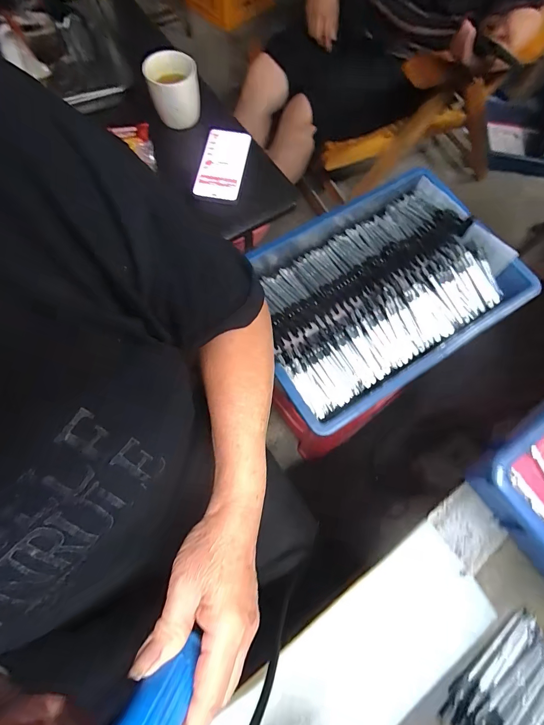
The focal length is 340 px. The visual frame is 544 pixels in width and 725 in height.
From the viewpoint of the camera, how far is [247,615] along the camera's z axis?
21.4 cm

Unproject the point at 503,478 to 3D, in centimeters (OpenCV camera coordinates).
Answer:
(19.0, 9.5, 28.2)

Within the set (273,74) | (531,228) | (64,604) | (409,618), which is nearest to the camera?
(64,604)

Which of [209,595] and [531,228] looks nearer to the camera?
[209,595]

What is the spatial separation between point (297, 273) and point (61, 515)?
1.537 ft

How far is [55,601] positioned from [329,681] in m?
0.23

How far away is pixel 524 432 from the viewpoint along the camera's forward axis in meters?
0.30

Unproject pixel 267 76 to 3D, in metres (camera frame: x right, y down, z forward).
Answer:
(-0.011, -0.691, 0.831)

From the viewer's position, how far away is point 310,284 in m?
0.56

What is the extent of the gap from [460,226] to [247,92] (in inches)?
26.46

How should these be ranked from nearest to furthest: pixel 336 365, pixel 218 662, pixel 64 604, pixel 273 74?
pixel 218 662 < pixel 64 604 < pixel 336 365 < pixel 273 74

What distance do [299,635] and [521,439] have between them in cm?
25.3

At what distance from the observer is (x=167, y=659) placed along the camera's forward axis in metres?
0.20

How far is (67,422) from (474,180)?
5.053 ft

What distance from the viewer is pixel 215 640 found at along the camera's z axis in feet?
0.66

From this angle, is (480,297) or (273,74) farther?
(273,74)

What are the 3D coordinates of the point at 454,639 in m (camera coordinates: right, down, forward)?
(0.155, 0.235, 0.291)

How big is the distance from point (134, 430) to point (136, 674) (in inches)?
5.43

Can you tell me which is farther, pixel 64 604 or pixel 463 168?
pixel 463 168

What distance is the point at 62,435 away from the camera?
18.2 centimetres

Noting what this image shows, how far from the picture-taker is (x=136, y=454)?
0.23m

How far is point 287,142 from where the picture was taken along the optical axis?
878 mm

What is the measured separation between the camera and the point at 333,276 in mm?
557
